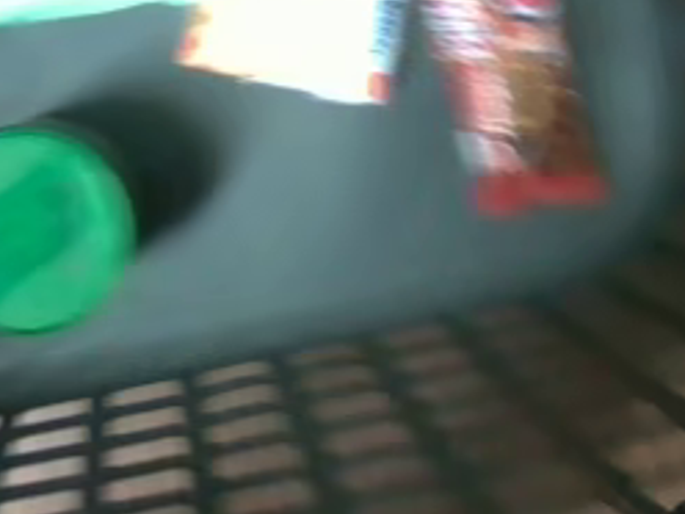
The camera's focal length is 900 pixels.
Between pixel (9, 37) and pixel (553, 471), the more distant from the lens is pixel (9, 37).
Of pixel (551, 490) and pixel (178, 67), the camera is farther from pixel (178, 67).
Of pixel (249, 512) and pixel (17, 20), the one with the larger depth is pixel (17, 20).
Pixel (341, 402) has a depth from the camera of 0.32 m.
The estimated distance from pixel (17, 20) to pixel (249, 512) is 0.20 m.
